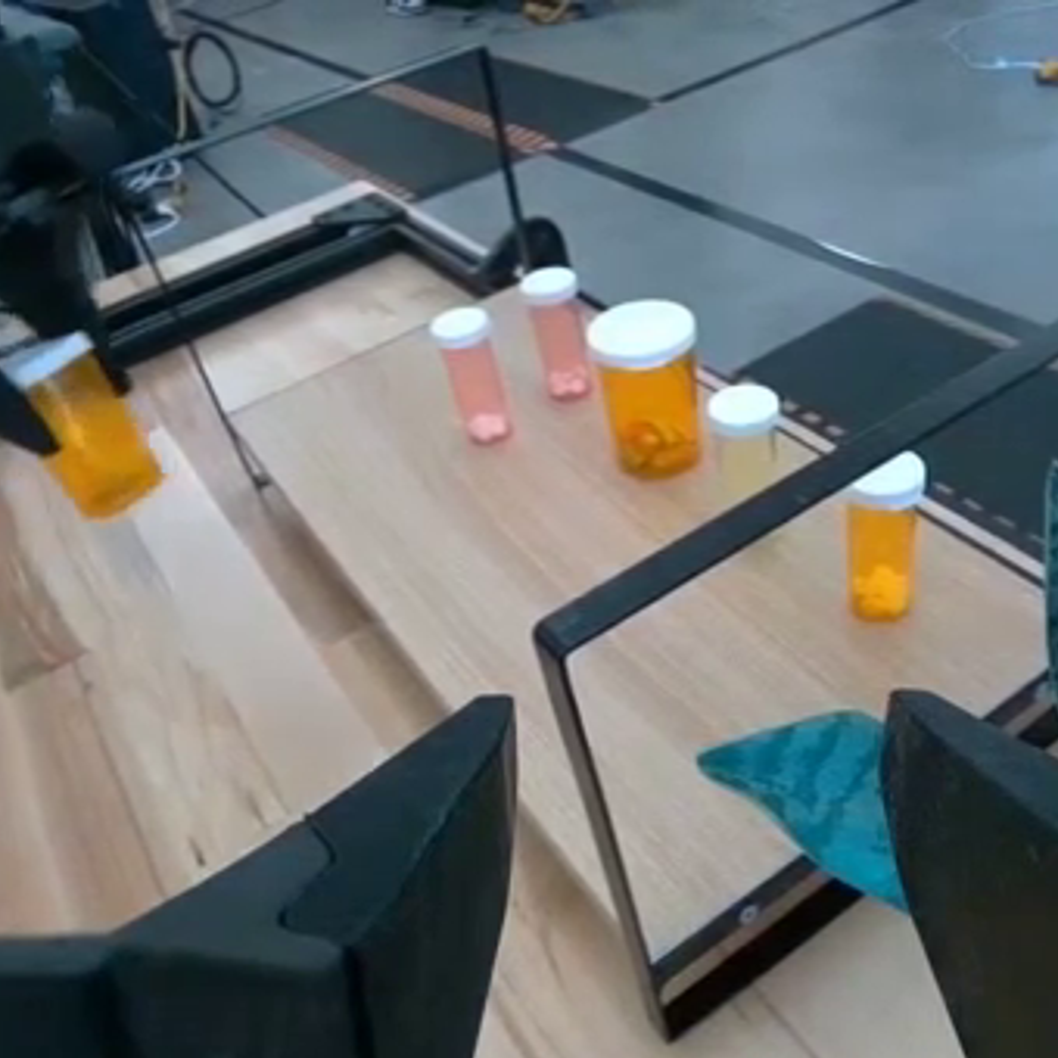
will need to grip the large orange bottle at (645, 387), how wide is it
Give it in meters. approx. 0.039 meters
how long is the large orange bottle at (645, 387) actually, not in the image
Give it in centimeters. approx. 7.6 centimeters
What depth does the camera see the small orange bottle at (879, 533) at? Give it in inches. approx. 13.7 inches
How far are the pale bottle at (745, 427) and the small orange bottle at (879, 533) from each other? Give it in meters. approx. 0.067 meters
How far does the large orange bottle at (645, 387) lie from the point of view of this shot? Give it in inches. approx. 16.4 inches
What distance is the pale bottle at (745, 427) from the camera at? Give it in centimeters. approx. 38.1 centimeters
